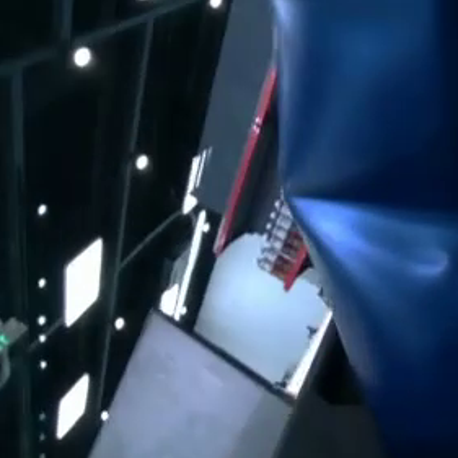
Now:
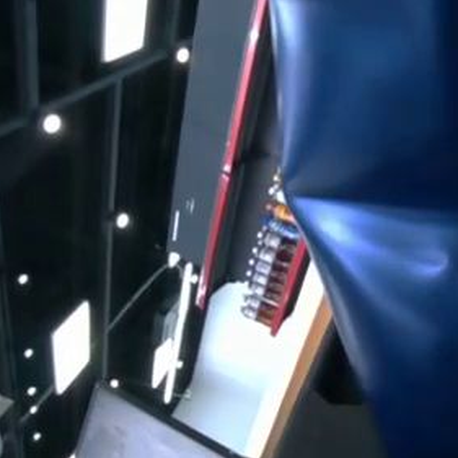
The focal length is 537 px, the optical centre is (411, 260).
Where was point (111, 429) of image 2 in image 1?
[161, 353]
